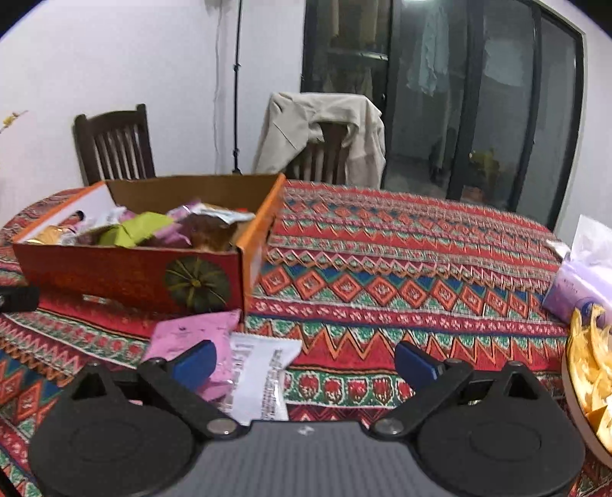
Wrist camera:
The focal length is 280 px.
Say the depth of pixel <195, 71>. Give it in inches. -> 45.5 inches
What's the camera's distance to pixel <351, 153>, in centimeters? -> 110.2 centimeters
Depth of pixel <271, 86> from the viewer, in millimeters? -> 1465 millimeters
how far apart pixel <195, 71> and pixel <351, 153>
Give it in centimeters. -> 99.4 centimeters
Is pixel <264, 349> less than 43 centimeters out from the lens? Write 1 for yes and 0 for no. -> 1
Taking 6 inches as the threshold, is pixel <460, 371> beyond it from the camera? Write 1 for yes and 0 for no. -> 0
